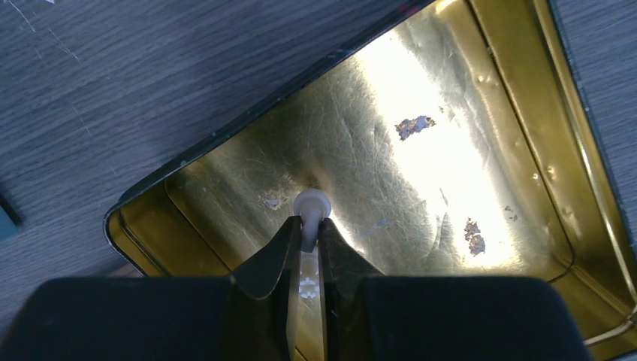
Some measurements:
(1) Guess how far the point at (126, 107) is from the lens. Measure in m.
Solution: About 0.159 m
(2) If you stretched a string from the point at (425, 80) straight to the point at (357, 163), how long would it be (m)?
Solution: About 0.050 m
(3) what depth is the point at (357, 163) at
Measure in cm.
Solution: About 16.4 cm
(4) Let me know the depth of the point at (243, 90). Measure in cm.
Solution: About 15.6 cm
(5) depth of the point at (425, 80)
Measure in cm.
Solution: About 14.9 cm
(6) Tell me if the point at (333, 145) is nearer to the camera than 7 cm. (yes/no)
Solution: No
